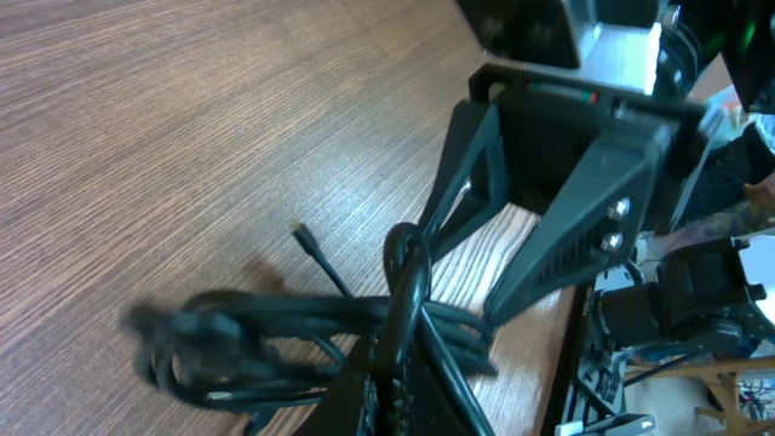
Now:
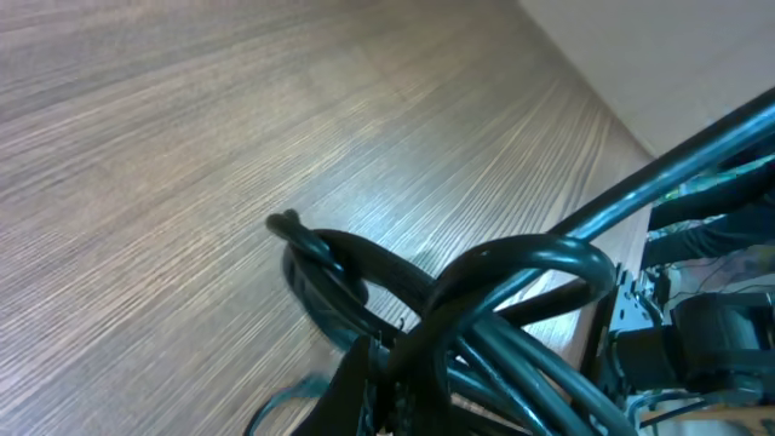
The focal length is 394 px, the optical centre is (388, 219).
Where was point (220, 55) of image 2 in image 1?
out of view
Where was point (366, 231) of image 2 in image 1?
[349, 193]
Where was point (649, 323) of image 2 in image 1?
[631, 282]
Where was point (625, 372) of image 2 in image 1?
[610, 329]
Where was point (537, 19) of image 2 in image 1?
out of view
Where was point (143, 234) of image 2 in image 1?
[103, 192]
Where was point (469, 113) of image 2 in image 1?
[452, 72]
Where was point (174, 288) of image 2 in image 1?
[143, 252]
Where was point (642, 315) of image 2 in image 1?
[624, 275]
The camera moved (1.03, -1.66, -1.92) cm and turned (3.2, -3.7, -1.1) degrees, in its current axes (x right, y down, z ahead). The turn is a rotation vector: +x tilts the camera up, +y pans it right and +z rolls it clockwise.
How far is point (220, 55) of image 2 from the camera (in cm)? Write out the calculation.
Same point in image 1: out of view, so can't triangulate
Depth by eye ≈ 36.5 cm
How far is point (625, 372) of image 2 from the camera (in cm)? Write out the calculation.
Same point in image 1: (610, 329)
Lens distortion: small
Corrected for the turn = (610, 329) rotated by (-3.2, 3.7, 1.1) degrees = (647, 363)
Shift in x = 647 - 625 = 22 px
Pixels from centre = 647 - 388 = 259 px
Depth = (focal length × move right - pixels from centre × move ahead) / shift = (394 × 1.03 - 259 × (-1.92)) / 22 = (405.82 - (-497.28)) / 22 = 903.1 / 22 = 41.1 cm
